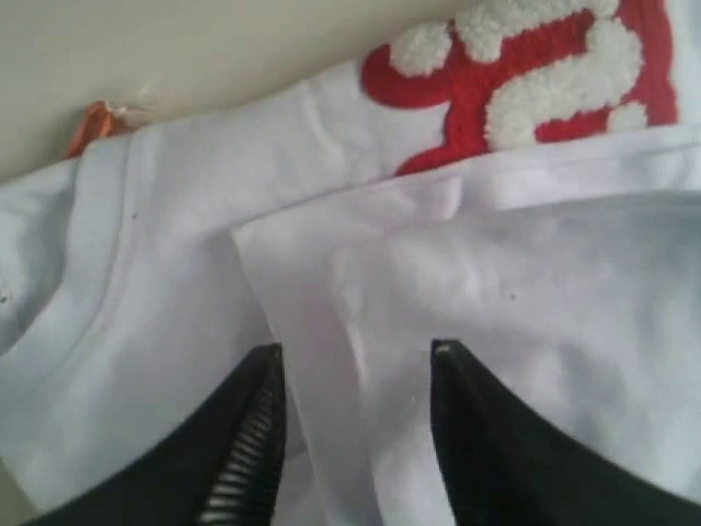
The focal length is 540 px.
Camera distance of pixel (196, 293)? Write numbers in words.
Twenty centimetres.
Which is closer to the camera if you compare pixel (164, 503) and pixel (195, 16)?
Pixel (164, 503).
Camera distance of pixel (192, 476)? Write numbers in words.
Seven centimetres.
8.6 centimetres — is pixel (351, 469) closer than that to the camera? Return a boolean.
False
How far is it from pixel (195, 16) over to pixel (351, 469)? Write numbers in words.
Seventeen centimetres.
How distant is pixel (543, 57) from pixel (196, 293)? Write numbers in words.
Fourteen centimetres.
